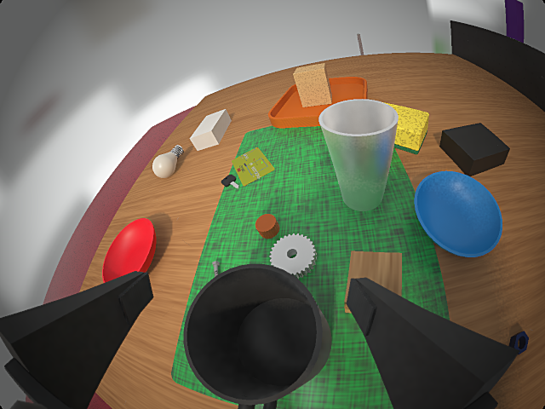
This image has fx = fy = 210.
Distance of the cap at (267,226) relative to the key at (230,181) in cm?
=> 13.1
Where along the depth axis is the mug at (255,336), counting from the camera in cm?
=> 16.3
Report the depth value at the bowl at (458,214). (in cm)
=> 16.3
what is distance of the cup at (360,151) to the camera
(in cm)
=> 15.0
